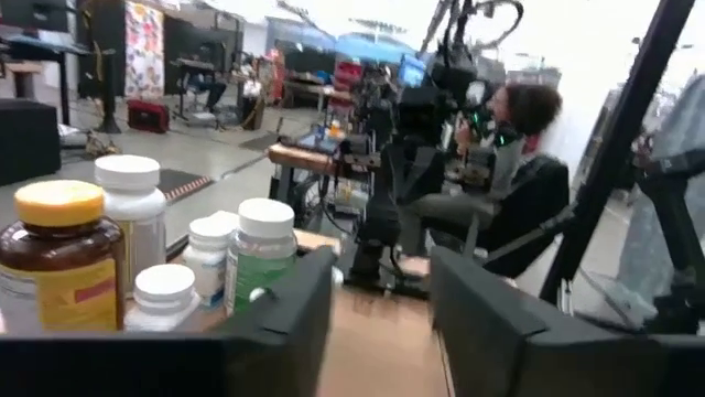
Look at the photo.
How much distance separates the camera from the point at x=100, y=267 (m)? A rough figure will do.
0.25 metres
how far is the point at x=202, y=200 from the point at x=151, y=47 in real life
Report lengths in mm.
3421 millimetres
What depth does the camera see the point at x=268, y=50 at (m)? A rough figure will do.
5.37 metres
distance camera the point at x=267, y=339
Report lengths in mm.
56 millimetres
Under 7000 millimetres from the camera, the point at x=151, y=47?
yes
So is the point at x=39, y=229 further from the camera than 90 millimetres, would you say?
yes
